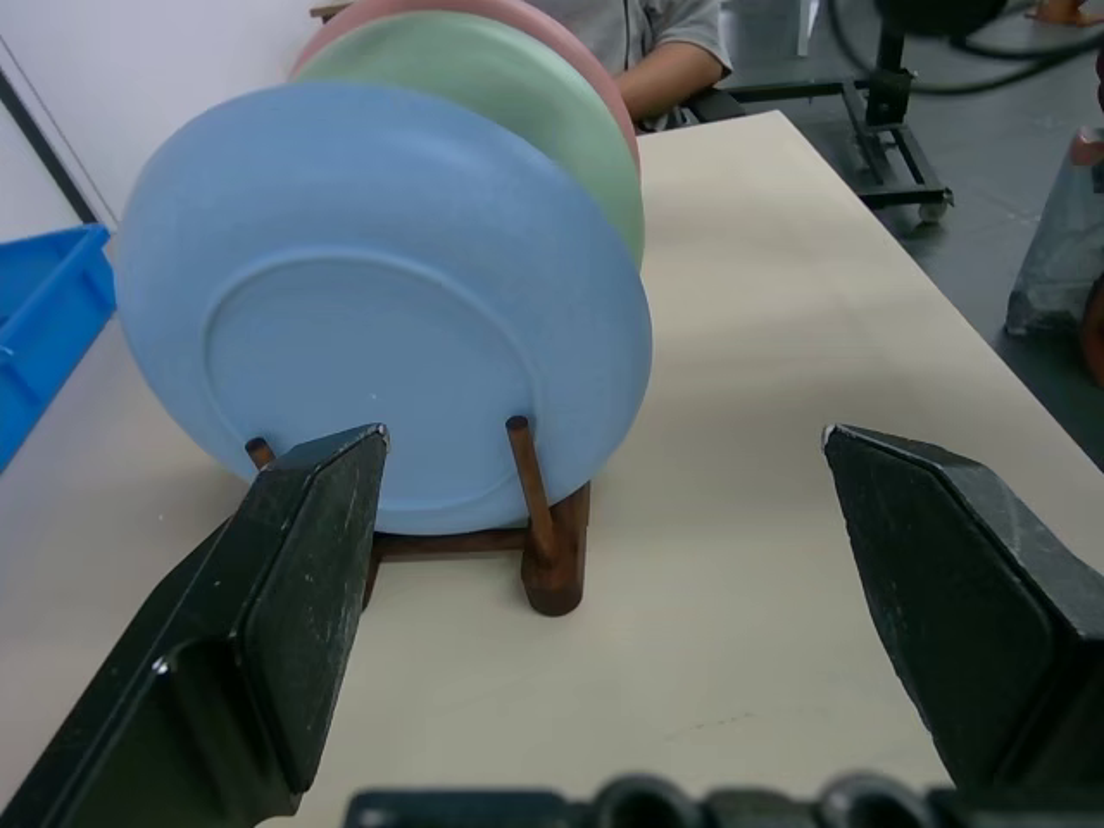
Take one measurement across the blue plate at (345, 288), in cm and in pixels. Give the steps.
True size ≈ 17.4 cm
Opposite edges: (128, 205), (640, 402)
Size in pixels = √((640 - 128)² + (402 - 205)²) = 549 px
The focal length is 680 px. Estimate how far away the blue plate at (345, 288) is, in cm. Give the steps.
Distance from the camera = focal length × true size / size in pixels = 680 × 17.4 / 549 = 21.6 cm
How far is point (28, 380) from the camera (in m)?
0.470
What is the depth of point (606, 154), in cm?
28.1
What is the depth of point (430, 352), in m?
0.215
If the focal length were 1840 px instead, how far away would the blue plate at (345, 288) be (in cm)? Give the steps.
Distance from the camera = focal length × true size / size in pixels = 1840 × 17.4 / 549 = 58.3 cm
